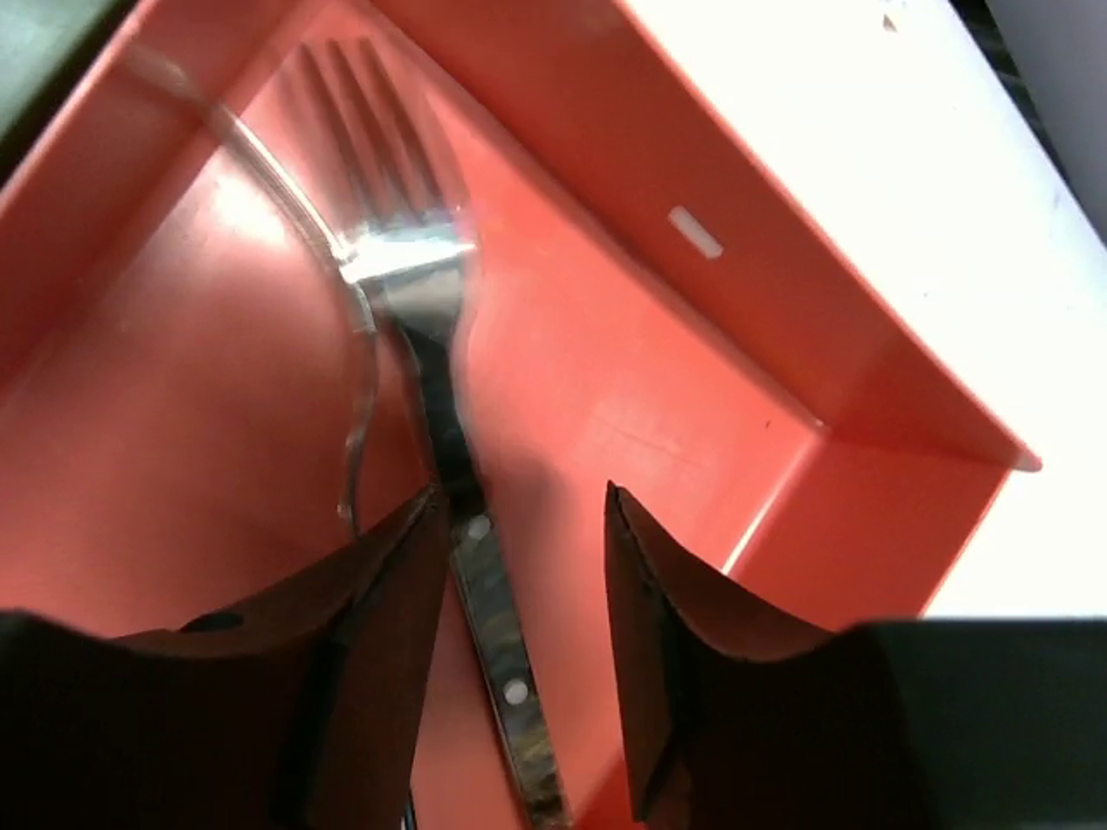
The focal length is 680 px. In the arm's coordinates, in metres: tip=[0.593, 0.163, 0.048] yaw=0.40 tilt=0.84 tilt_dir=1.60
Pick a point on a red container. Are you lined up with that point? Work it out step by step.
Red container: pixel (723, 372)
Where the gripper would land if it went straight down: (490, 478)
Gap right in the picture: about 0.070 m
Gap up in the picture: about 0.027 m
Picture right, in the arm's axes = (cos(yaw), sin(yaw)) = (cos(0.40), sin(0.40)) = (0.921, 0.389)
Picture up, in the arm's axes = (-sin(yaw), cos(yaw)) = (-0.389, 0.921)
Move = gap right * picture right + gap up * picture up = 0.070 * (0.921, 0.389) + 0.027 * (-0.389, 0.921) = (0.054, 0.052) m
Goal = tip + move = (0.593, 0.163) + (0.054, 0.052) = (0.647, 0.215) m
Length of the move = sqrt(0.054^2 + 0.052^2) = 0.075 m
Lined up (within 0.02 m)? 0.075 >= 0.02, so no
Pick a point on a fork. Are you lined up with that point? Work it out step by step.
Fork: pixel (409, 251)
Where the gripper would land if it went straight down: (490, 478)
Gap right in the picture: about -0.021 m
Gap up in the picture: about 0.055 m
Picture right, in the arm's axes = (cos(yaw), sin(yaw)) = (cos(0.40), sin(0.40)) = (0.921, 0.389)
Picture up, in the arm's axes = (-sin(yaw), cos(yaw)) = (-0.389, 0.921)
Move = gap right * picture right + gap up * picture up = -0.021 * (0.921, 0.389) + 0.055 * (-0.389, 0.921) = (-0.041, 0.042) m
Goal = tip + move = (0.593, 0.163) + (-0.041, 0.042) = (0.552, 0.205) m
Length of the move = sqrt((-0.041)^2 + 0.042^2) = 0.059 m
Lined up (within 0.02 m)? 0.059 >= 0.02, so no
